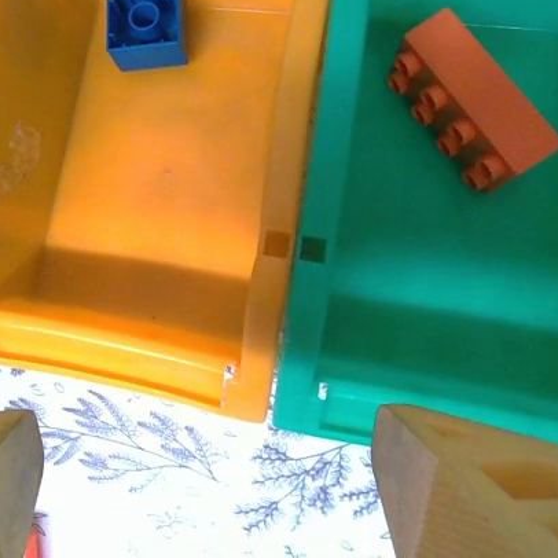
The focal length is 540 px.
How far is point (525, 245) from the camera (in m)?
0.203
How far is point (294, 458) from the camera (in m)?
0.209
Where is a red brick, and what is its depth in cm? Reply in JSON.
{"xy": [474, 99], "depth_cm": 18.4}
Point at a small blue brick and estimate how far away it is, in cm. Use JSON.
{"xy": [146, 22], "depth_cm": 22.9}
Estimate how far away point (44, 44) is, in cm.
21.3
